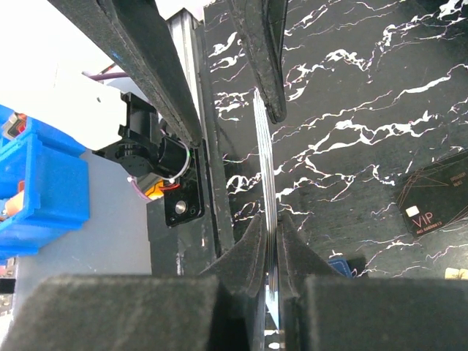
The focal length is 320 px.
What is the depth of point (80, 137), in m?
0.358
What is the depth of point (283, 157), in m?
0.430
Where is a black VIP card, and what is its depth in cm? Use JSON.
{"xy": [450, 194], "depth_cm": 31.9}
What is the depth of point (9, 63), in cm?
27.1
